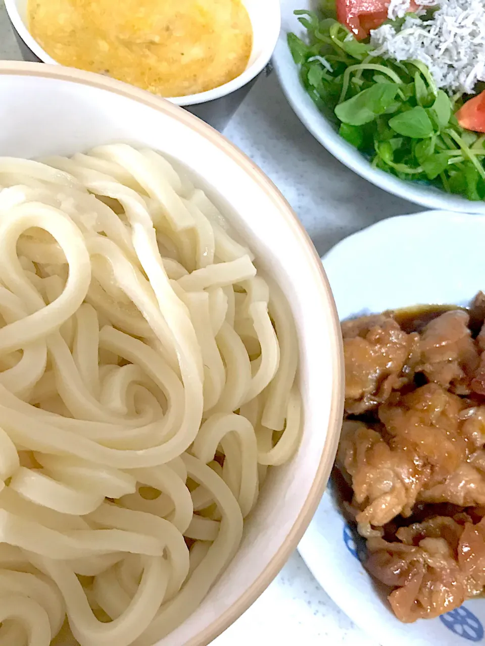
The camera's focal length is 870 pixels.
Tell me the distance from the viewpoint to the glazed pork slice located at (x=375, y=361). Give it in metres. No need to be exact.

~0.34 metres

